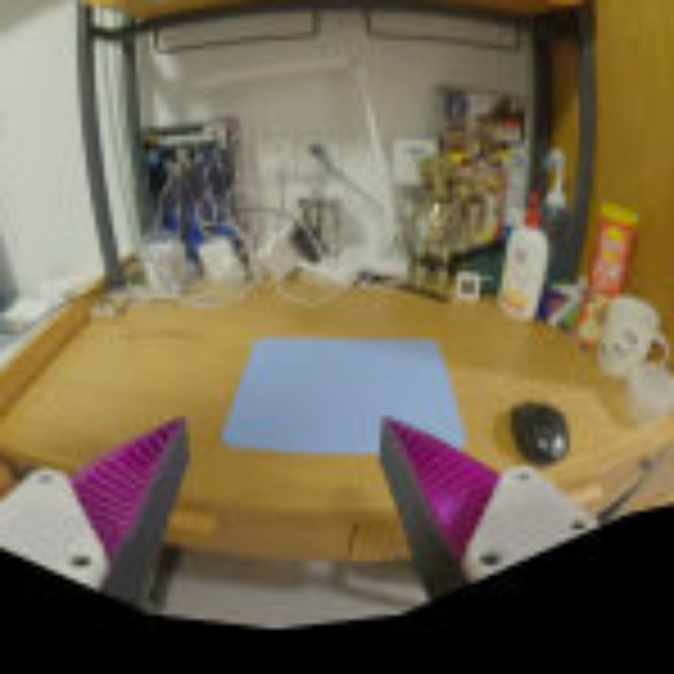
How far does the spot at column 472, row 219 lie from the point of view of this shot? 75.8 centimetres
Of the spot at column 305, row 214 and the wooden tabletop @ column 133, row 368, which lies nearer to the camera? The wooden tabletop @ column 133, row 368
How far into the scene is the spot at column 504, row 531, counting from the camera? 8.3 centimetres
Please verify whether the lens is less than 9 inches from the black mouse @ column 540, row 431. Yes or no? No
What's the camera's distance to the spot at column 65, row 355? 51.9 centimetres
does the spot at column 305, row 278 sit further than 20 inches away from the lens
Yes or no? Yes
